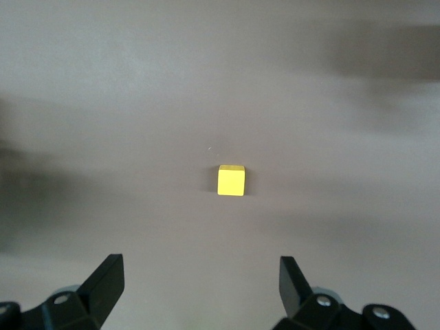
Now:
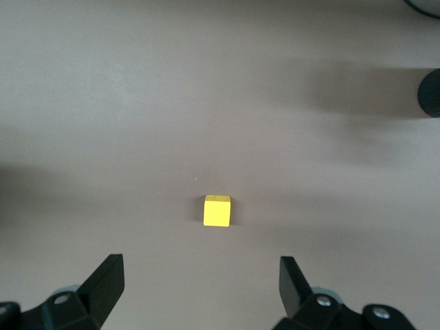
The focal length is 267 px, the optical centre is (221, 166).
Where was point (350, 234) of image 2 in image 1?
[369, 205]
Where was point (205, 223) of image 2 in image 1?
[219, 193]
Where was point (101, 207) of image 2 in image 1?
[116, 178]
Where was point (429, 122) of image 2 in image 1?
out of view
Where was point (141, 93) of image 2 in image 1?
[152, 60]
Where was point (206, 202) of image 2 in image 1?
[220, 171]
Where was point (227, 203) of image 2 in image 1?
[242, 172]
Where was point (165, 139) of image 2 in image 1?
[178, 108]
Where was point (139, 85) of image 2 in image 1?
[151, 52]
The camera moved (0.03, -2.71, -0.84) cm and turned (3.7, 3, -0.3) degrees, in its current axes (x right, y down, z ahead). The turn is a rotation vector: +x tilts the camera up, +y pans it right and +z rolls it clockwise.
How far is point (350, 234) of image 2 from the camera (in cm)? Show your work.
Same point in image 1: (369, 205)
Lens distortion: small
Without the rotation = (369, 205) rotated by (-3.7, -3, 0.3) degrees = (353, 222)
Shift in y = 222 - 234 = -12 px
Pixels from centre = 222 - 166 = 56 px
Depth = (focal length * move down - pixels from centre * move ahead) / shift = (267 * (-2.71) - 56 * (-0.84)) / (-12) = (-723.57 - (-47.04)) / (-12) = -676.53 / (-12) = 56.4 cm
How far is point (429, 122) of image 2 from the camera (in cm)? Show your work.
Same point in image 1: out of view, so can't triangulate
Estimated depth ≈ 52.4 cm
